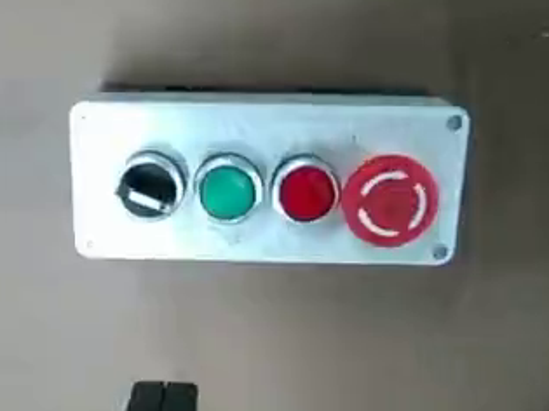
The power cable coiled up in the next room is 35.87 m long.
Q1. Camera-to-emergency-stop button @ <391, 202> range (cm)?
A1. 27.9 centimetres.

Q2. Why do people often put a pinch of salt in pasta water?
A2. To season the pasta

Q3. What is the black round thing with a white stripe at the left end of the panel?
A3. A rotary selector switch

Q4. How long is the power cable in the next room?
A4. 35.87 m

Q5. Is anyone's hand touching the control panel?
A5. No, nobody's touching it.

Q6. In this picture, how far from the camera is the surface at <304, 229> (cm)?
A6. 29.6 centimetres.

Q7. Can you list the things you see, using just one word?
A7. Controls

Q8. is the surface at <379, 194> more distant from the lens than the surface at <452, 310>
A8. No.

